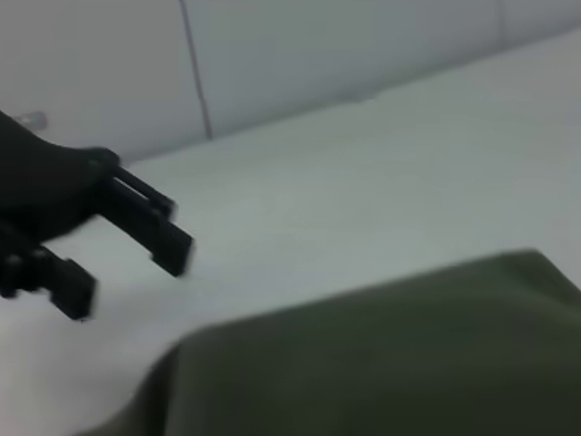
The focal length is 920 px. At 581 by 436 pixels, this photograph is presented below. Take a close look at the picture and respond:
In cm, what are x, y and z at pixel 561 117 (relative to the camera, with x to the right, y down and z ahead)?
(22.6, -8.4, 77.3)

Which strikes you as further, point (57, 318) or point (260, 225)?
point (260, 225)

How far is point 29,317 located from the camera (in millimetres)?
573

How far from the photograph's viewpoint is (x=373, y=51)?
102.0 cm

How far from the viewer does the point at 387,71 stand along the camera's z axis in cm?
103.4

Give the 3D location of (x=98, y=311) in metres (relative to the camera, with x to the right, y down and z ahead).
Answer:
(-0.115, 0.056, 0.560)

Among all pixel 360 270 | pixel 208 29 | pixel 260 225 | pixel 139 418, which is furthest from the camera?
pixel 208 29

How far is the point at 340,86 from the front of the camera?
3.315 ft

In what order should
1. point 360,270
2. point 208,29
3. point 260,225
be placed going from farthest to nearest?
1. point 208,29
2. point 260,225
3. point 360,270

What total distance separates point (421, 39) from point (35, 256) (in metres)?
0.694

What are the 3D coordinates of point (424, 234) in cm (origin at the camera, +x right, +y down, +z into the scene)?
(8.3, 1.0, 57.2)

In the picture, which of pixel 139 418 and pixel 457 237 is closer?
pixel 139 418

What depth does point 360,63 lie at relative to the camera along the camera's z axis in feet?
3.332

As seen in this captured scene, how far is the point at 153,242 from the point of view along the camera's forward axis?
50.3 centimetres

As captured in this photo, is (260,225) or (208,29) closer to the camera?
(260,225)

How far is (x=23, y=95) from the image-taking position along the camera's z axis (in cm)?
86.4

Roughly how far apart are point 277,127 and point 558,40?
14.63 inches

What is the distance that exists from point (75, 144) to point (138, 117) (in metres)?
0.067

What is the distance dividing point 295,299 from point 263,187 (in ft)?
0.771

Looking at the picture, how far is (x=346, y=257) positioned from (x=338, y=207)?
10.4cm

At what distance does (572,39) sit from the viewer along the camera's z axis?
42.08 inches

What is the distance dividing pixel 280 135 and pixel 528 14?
395mm

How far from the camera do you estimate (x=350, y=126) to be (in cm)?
87.8
